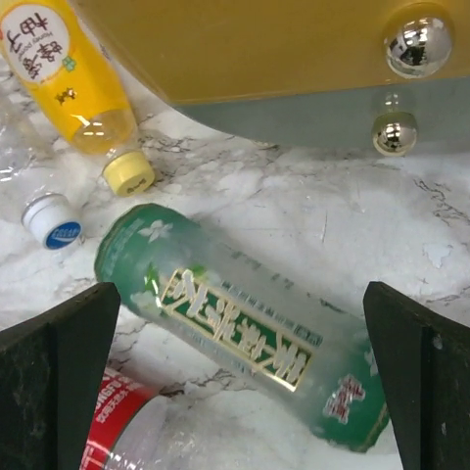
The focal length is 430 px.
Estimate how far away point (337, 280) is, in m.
0.27
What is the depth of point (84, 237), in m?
0.31
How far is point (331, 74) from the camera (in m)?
0.17
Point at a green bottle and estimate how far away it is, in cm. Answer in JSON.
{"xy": [163, 259], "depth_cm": 22.6}
